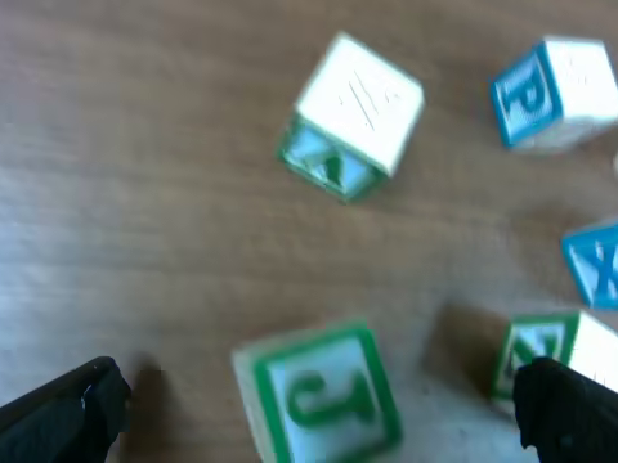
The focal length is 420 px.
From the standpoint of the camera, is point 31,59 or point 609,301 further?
point 609,301

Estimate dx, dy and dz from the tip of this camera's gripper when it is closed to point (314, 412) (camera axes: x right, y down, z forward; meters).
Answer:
(-0.002, 0.006, -0.003)

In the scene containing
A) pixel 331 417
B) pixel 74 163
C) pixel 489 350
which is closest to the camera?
pixel 331 417

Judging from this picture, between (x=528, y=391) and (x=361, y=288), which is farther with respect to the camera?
(x=361, y=288)

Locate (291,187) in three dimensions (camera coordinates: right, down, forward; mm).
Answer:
(-6, -15, 140)

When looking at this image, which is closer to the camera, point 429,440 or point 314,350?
point 314,350

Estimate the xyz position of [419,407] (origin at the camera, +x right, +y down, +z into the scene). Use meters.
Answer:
(0.036, 0.057, 0.132)

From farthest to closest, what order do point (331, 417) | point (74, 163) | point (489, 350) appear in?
1. point (489, 350)
2. point (74, 163)
3. point (331, 417)

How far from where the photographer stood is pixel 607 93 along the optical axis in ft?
0.49

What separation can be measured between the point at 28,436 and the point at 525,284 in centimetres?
15.7

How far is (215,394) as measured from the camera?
0.12 metres

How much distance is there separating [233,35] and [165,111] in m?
0.04

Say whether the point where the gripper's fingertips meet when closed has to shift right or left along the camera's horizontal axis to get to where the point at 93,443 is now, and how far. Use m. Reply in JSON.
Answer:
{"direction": "left", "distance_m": 0.047}

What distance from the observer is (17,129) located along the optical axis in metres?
0.12

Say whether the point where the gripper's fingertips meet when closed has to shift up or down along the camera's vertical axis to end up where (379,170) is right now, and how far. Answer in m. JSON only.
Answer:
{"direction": "up", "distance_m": 0.051}

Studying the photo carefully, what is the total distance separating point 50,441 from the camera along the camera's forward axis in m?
0.07

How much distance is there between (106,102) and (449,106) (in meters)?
0.13

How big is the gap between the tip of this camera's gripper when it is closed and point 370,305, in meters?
0.05

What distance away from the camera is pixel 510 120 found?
0.539 ft

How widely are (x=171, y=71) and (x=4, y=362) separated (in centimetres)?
9.6

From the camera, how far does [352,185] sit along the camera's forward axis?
13.0 cm

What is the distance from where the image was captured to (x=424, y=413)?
132 millimetres

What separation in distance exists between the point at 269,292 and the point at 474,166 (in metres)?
0.10

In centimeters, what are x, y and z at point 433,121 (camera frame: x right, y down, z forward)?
(5.0, -4.4, 16.4)

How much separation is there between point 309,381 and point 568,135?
5.57 inches

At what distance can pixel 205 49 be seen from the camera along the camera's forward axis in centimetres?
14.4

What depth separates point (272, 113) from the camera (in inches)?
5.70
